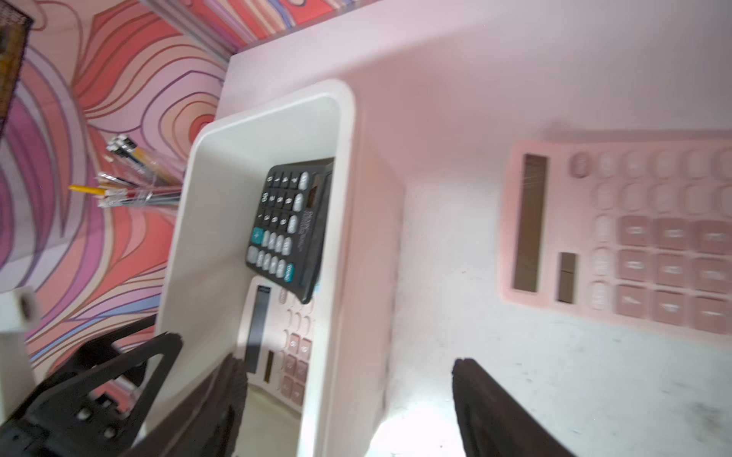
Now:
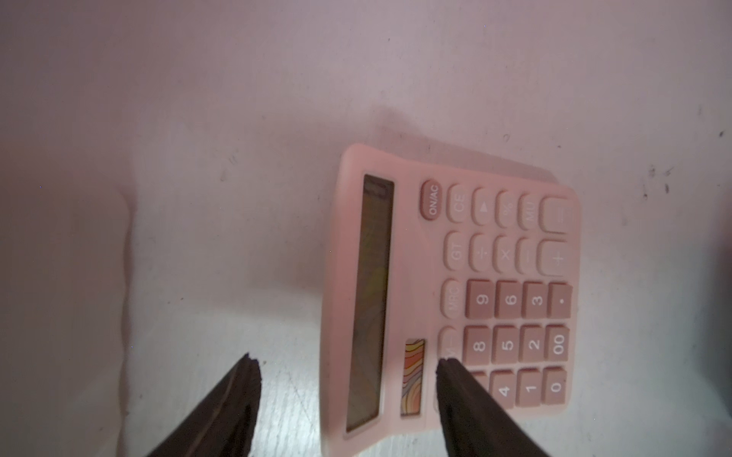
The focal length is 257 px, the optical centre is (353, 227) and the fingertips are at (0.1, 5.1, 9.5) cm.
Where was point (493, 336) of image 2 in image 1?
[654, 261]
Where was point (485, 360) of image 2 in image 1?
[645, 278]
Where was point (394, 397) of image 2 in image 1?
[550, 286]
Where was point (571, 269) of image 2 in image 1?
out of view
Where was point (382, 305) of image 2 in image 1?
[539, 225]
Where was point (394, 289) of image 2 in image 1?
[547, 220]
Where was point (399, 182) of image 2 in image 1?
[552, 156]
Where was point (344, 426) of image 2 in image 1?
[510, 284]
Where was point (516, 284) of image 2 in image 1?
[679, 220]
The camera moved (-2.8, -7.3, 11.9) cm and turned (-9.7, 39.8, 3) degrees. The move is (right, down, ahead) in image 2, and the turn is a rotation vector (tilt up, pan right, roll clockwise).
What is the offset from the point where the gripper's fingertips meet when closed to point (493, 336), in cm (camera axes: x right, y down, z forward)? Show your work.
Same point in image 1: (654, 261)
Lens distortion: small
Without the rotation = (654, 261) rotated by (9.7, -39.8, -3) degrees = (396, 205)
Shift in y = 205 − 336 = -131 px
Pixels from centre = 205 − 227 = -22 px
Depth = (focal length × move down − pixels from centre × move ahead) / shift = (257 × (-7.3) − (-22) × 11.9) / (-131) = (-1876.1 − (-261.8)) / (-131) = -1614.3 / (-131) = 12.3 cm
Right of the camera ≈ 6.7 cm
Down from the camera ≈ 4.9 cm
From the fingertips = (right, down, depth) − fingertips = (6.7, 4.9, 12.3) − (0.1, 5.1, 9.5) = (6.6, -0.2, 2.8) cm
Would the fingertips close on that exact spot? no
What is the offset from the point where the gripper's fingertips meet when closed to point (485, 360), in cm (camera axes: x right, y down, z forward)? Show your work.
Same point in image 1: (645, 278)
Lens distortion: small
Without the rotation = (645, 278) rotated by (9.7, -39.8, -3) degrees = (392, 217)
Shift in y = 217 − 360 = -143 px
Pixels from centre = 217 − 227 = -10 px
Depth = (focal length × move down − pixels from centre × move ahead) / shift = (257 × (-7.3) − (-10) × 11.9) / (-143) = (-1876.1 − (-119)) / (-143) = -1757.1 / (-143) = 12.3 cm
Right of the camera ≈ 6.4 cm
Down from the camera ≈ 6.0 cm
From the fingertips = (right, down, depth) − fingertips = (6.4, 6.0, 12.3) − (0.1, 5.1, 9.5) = (6.3, 0.9, 2.8) cm
Would the fingertips close on that exact spot? no
